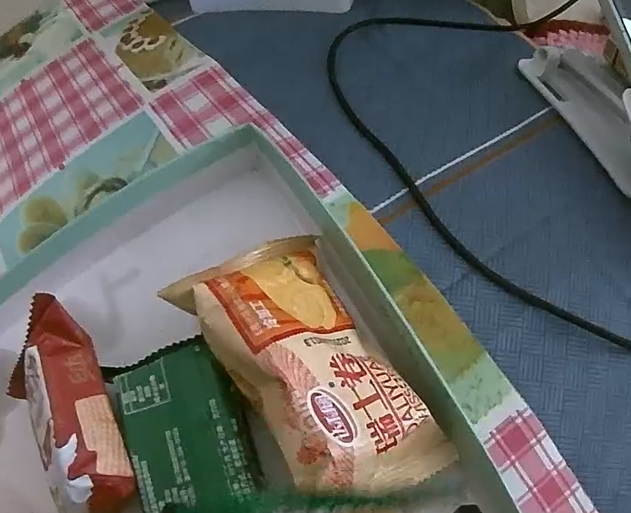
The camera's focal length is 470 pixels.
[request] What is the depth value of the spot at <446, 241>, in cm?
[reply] 20
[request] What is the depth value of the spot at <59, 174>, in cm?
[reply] 25
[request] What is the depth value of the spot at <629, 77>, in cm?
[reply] 19
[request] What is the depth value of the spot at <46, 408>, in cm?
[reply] 14
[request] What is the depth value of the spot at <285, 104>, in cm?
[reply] 25
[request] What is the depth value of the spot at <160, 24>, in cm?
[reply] 31
